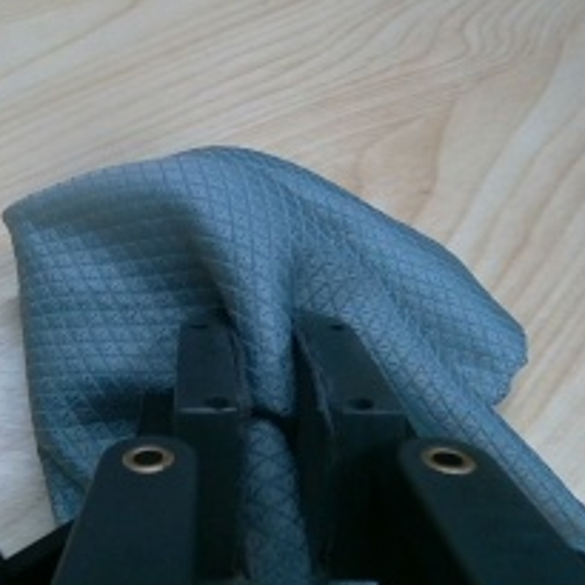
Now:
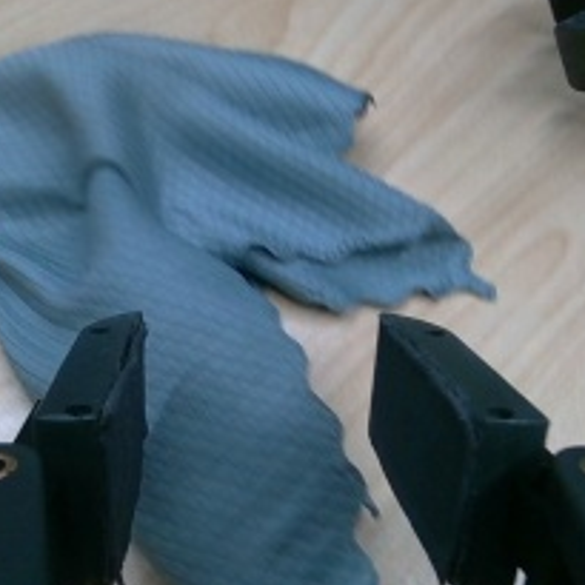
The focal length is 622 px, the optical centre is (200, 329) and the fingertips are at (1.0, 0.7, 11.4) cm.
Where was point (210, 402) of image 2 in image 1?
out of view
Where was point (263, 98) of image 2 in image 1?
[427, 307]
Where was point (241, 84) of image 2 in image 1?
[404, 280]
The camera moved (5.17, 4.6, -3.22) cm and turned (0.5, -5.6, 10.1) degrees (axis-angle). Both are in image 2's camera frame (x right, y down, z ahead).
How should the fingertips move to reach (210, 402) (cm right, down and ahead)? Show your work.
In image 1: out of view, so can't triangulate
Estimated depth: about 10.2 cm
Right of the camera = (x - centre x) * depth / focal length = (210 - 200) * 10.2 / 622 = 0.2 cm
Down from the camera = (y - centre y) * depth / focal length = (402 - 329) * 10.2 / 622 = 1.2 cm
From the fingertips = (right, down, depth) - fingertips = (0.2, 1.2, 10.2) - (1.0, 0.7, 11.4) = (-0.8, 0.5, -1.2) cm
Is that point where the fingertips would close? yes
